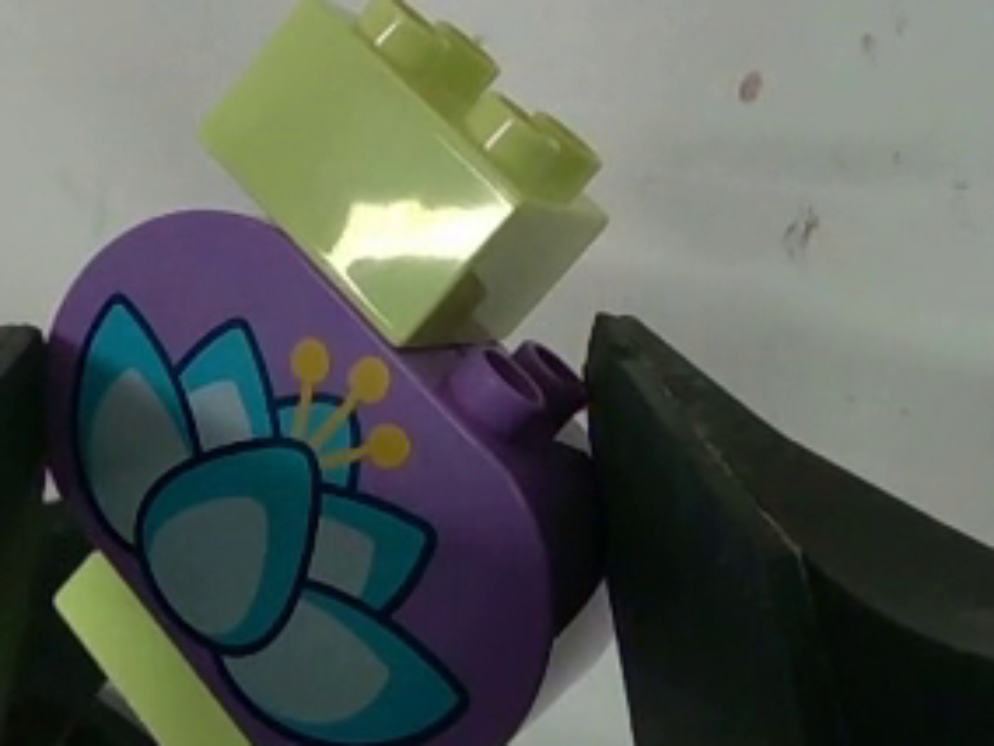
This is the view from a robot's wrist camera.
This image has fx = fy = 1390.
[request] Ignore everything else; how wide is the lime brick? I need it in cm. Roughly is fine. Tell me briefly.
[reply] Best guess: 4 centimetres.
